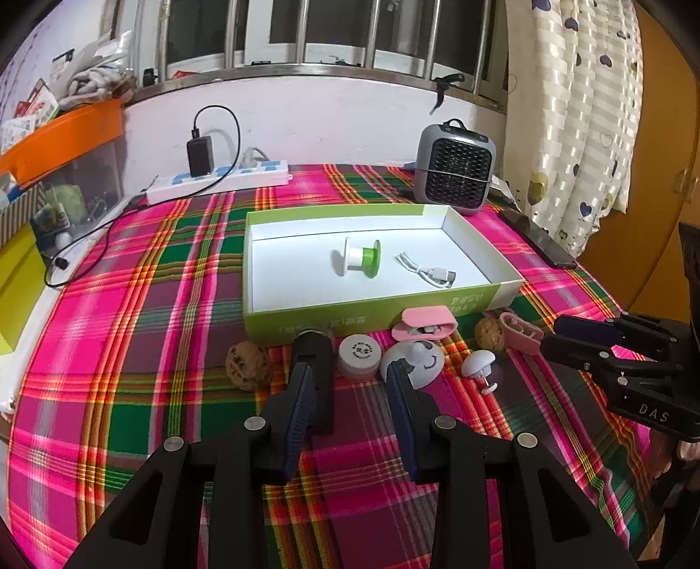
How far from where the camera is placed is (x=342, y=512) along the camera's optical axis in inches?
4.21

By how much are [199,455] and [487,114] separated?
0.785 meters

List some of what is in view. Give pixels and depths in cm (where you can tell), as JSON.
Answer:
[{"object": "white power strip", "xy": [247, 178], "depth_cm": 40.6}, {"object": "pink clip", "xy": [521, 336], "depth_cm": 19.2}, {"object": "white USB cable", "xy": [426, 273]}, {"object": "pink case", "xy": [424, 325], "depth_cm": 18.7}, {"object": "round grey tin", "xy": [359, 353], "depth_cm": 16.8}, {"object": "grey fan heater", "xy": [456, 170], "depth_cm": 35.5}]

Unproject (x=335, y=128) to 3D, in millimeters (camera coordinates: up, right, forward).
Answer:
(323, -28, 504)

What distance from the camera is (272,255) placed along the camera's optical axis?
26.7 cm

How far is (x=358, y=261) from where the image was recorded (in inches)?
9.56

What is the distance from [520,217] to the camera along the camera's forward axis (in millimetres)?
426

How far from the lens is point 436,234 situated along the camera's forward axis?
1.092 feet

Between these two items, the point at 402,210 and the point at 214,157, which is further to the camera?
the point at 214,157

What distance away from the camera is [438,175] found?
36.2 cm

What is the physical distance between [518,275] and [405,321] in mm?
135

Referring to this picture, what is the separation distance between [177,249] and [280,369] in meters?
0.206

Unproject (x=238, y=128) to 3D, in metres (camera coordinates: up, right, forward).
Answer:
(0.303, -0.213, 0.438)

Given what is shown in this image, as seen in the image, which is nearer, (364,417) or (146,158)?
(364,417)

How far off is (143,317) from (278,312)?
0.140m

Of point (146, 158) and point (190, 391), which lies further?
point (146, 158)

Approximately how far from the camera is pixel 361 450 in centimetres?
13.7

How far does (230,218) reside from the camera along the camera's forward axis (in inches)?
12.97
